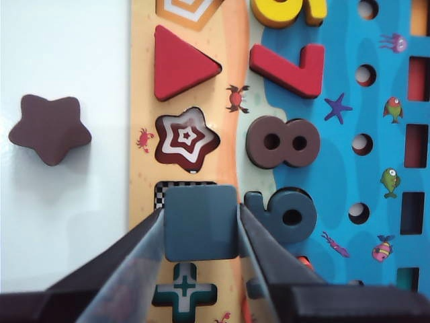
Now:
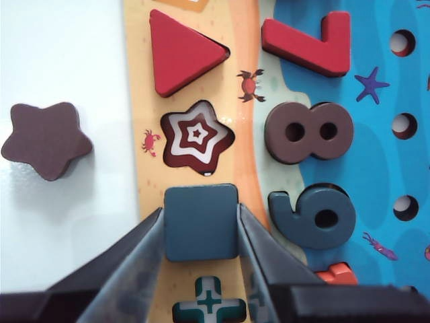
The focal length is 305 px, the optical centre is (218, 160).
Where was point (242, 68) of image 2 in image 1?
[231, 83]
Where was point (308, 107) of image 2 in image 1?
[284, 121]
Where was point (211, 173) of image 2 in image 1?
[197, 171]
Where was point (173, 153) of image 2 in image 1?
[163, 150]
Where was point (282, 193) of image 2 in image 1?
[257, 193]
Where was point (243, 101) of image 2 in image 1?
[230, 111]
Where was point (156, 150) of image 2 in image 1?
[149, 147]
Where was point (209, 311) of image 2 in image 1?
[184, 295]
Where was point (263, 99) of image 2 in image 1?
[247, 111]
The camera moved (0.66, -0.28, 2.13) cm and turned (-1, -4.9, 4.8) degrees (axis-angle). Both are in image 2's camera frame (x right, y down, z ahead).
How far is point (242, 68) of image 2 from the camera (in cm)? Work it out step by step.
Same point in image 1: (231, 83)
Lens distortion: small
Corrected for the turn = (231, 83) rotated by (1, 4.9, -4.8) degrees = (251, 75)
Disparity in x = 251 - 242 = 9 px, too small to triangulate
Depth ≈ 14.6 cm
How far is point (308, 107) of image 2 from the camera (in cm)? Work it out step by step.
Same point in image 1: (284, 121)
Lens distortion: small
Corrected for the turn = (284, 121) rotated by (1, 4.9, -4.8) degrees = (308, 108)
Disparity in y = 108 - 107 = 1 px, too small to triangulate
Depth ≈ 15.1 cm
